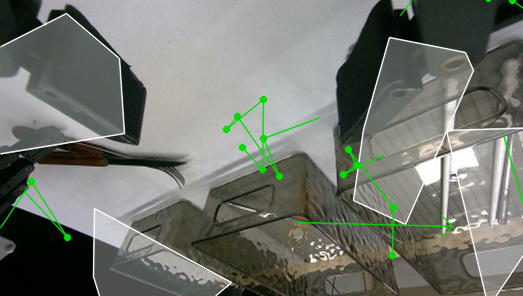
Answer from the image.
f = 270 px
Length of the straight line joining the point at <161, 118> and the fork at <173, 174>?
9.1 centimeters
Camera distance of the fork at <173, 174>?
34.1 centimeters
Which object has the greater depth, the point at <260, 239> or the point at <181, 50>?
the point at <260, 239>
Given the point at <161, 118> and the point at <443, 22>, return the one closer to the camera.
the point at <443, 22>
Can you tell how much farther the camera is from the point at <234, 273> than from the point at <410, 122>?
15.6 centimeters
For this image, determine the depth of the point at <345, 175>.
21.0 centimeters
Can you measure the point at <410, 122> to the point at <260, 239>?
27.1 centimeters
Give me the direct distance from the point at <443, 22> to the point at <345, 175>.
16.8 centimeters
